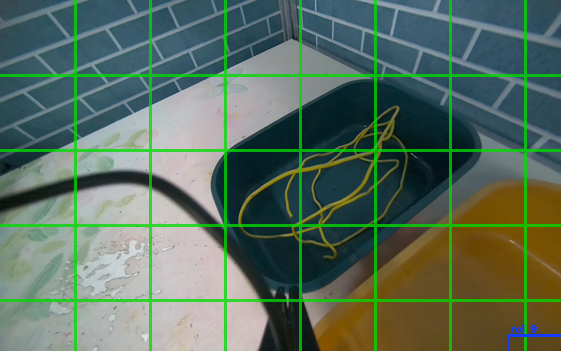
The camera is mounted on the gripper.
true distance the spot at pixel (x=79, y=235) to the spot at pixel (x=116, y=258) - 3.3 inches
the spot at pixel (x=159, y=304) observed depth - 8.1 inches
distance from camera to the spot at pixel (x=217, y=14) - 18.2 inches
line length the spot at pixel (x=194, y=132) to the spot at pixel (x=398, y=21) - 15.3 inches
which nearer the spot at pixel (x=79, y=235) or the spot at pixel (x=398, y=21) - The spot at pixel (x=79, y=235)
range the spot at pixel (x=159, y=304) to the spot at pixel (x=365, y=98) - 13.2 inches
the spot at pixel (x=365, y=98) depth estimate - 10.4 inches
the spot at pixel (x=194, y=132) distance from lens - 14.4 inches
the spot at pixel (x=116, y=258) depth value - 9.7 inches
